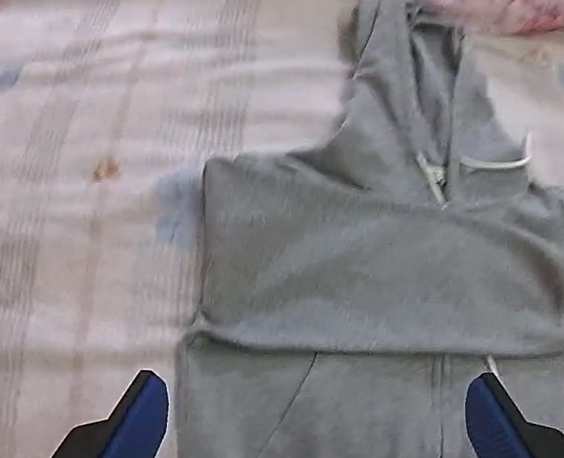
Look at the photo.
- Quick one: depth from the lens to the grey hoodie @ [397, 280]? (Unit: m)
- around 0.491 metres
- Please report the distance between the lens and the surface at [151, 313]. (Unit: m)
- around 0.474 metres
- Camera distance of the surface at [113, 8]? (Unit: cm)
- around 68.9 centimetres
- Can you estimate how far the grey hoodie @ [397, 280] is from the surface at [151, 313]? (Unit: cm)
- around 24.8 centimetres
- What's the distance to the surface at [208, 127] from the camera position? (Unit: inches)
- around 22.8 inches
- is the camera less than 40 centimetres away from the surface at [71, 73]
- no
